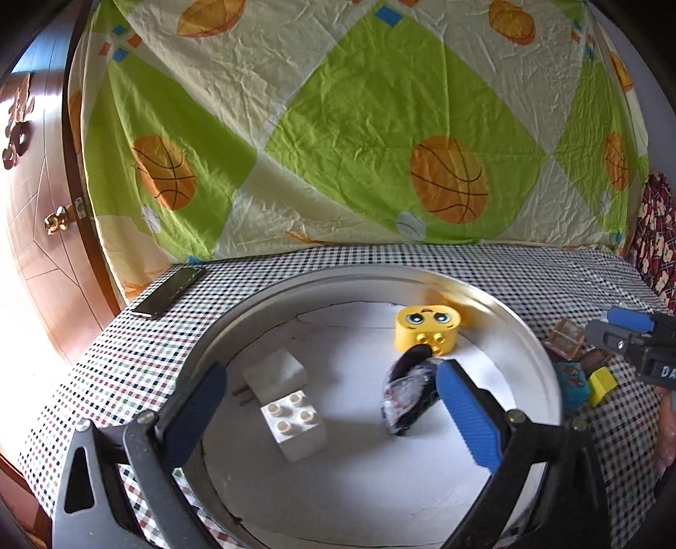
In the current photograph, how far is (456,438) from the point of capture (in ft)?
0.505

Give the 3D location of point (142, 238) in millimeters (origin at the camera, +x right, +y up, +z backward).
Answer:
(-422, 112, -461)

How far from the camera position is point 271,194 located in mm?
425

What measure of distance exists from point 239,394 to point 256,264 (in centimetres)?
30.0

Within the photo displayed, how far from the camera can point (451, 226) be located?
436mm

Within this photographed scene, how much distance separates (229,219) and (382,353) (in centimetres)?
36.0

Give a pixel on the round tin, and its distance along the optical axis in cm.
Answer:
(524, 338), 15.8 cm

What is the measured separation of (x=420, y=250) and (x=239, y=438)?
1.361 feet

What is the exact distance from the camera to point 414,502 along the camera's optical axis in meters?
0.118

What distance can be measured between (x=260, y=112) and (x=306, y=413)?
41.7 cm

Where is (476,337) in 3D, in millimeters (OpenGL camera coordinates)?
(146, -49, -226)

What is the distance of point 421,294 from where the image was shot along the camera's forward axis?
10.16 inches

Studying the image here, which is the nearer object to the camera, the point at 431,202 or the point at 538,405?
the point at 538,405

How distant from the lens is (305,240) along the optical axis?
47.7 cm

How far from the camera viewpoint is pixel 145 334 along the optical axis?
299mm

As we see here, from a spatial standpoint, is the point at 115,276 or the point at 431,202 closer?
the point at 431,202

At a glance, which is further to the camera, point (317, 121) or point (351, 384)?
point (317, 121)

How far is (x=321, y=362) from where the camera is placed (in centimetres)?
23.9
